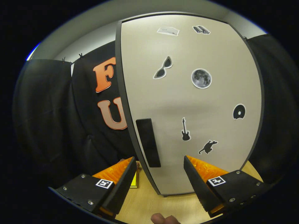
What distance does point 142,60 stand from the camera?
19.2 cm

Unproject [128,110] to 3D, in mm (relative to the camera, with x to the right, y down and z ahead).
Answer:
(-45, -3, 220)

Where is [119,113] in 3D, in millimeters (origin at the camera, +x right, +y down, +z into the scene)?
(-244, 8, 794)

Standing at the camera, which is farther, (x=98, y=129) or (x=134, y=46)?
(x=98, y=129)

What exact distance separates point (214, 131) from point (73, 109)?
1.110 meters

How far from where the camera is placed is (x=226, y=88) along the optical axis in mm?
167

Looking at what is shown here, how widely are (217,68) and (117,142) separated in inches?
36.99

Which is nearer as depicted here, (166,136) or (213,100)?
(213,100)

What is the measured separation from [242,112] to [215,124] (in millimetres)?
83

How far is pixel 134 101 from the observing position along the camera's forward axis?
214mm

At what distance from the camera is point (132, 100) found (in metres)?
0.214

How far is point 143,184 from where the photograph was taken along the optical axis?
1.735 feet

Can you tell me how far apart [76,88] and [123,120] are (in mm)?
652

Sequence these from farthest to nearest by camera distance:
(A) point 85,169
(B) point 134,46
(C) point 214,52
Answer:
(A) point 85,169 > (B) point 134,46 > (C) point 214,52

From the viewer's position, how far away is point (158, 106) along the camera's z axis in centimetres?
20.6

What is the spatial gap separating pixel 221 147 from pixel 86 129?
1067mm

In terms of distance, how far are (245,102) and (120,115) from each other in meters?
0.782

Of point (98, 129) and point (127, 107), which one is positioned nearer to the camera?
point (127, 107)

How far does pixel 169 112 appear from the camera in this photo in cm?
20.5

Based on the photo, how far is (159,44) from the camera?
0.578ft

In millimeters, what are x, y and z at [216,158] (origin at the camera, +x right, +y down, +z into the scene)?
(179, 144, 205)

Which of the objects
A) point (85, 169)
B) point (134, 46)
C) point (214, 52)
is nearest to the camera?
point (214, 52)

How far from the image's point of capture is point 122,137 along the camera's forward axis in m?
0.842
